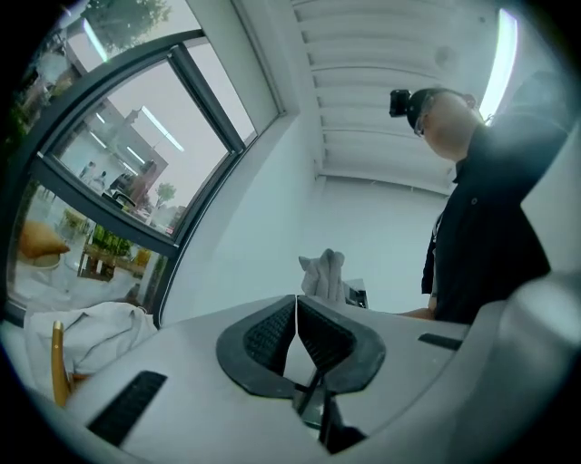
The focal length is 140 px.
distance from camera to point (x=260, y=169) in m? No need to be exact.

0.79 meters

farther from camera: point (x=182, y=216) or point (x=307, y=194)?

point (x=307, y=194)

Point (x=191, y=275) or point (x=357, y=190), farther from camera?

point (x=357, y=190)

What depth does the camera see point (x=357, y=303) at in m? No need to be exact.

0.23 meters

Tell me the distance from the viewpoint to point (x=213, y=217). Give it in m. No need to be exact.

0.71 meters

